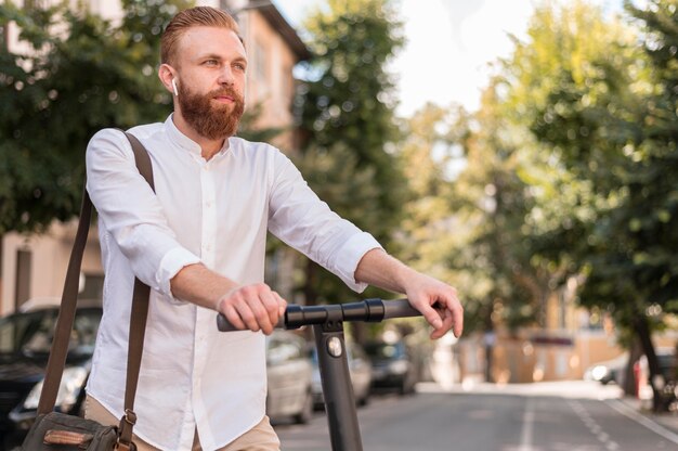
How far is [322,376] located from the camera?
225 cm

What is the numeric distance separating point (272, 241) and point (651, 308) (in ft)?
23.0

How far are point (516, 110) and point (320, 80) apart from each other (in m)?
12.9

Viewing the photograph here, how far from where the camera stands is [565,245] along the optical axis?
25375mm

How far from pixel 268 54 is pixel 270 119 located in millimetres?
2394

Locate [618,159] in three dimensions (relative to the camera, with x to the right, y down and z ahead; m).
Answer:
(3.95, -0.92, 17.86)

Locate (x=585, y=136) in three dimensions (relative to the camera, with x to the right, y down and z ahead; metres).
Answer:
(4.51, -1.64, 23.17)

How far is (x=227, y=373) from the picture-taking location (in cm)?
257

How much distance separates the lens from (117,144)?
255cm

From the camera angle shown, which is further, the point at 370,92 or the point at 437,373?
the point at 437,373

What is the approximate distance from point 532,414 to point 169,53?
2309 centimetres

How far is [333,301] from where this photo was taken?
109 feet

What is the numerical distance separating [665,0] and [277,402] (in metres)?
7.61

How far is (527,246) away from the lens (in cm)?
2586

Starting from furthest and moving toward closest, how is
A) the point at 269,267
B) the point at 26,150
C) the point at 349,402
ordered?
the point at 269,267 > the point at 26,150 > the point at 349,402

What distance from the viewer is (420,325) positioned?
189 ft

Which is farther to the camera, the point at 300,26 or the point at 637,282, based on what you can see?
the point at 300,26

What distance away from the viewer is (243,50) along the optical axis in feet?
8.42

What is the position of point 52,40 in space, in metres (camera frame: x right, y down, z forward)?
(-3.29, -2.12, 14.55)

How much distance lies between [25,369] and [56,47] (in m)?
5.22

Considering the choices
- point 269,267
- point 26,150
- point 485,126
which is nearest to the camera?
point 26,150

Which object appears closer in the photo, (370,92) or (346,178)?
(346,178)

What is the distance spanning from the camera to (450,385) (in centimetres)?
5806
